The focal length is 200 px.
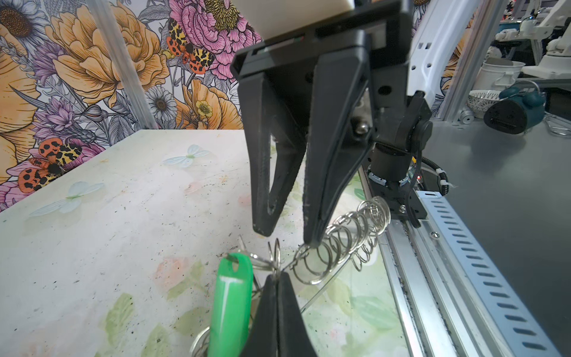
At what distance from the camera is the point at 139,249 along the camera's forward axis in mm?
307

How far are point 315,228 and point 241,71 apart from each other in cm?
9.1

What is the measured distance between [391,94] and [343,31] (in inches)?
1.71

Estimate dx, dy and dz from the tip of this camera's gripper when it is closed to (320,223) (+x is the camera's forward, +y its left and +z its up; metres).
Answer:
(0.002, -0.021, 0.028)

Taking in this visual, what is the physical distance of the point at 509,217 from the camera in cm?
30.7

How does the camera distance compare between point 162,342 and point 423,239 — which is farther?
point 423,239

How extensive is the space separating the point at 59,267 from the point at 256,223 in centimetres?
37.7

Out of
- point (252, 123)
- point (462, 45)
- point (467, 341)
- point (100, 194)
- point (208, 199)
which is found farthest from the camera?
point (462, 45)

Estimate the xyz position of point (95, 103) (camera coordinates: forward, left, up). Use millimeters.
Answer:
(607, 552, 191)

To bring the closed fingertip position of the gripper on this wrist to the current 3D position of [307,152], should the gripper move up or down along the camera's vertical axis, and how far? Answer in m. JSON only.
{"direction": "up", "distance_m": 0.059}

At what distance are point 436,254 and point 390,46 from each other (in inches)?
11.09

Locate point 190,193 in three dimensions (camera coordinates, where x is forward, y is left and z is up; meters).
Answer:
(0.407, 0.177, -0.041)

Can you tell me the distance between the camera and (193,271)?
27.1 cm

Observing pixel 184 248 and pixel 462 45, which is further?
pixel 462 45

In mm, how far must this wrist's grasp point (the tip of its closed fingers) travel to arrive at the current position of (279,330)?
30

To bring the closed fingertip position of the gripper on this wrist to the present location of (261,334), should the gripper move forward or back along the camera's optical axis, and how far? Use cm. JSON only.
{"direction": "back", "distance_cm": 3.2}

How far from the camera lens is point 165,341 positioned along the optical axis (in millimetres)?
210

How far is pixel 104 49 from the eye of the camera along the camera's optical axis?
2.049 ft

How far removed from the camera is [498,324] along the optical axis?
20.3 cm

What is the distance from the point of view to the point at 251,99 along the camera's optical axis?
0.106 metres

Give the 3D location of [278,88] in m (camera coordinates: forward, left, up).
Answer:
(0.115, 0.000, 0.045)

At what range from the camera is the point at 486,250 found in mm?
268

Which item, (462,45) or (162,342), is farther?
(462,45)

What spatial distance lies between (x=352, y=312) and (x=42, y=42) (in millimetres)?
825

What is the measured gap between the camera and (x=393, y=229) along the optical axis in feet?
1.002

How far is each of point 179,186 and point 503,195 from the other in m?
0.601

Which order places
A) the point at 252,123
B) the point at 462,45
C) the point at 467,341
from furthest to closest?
the point at 462,45, the point at 467,341, the point at 252,123
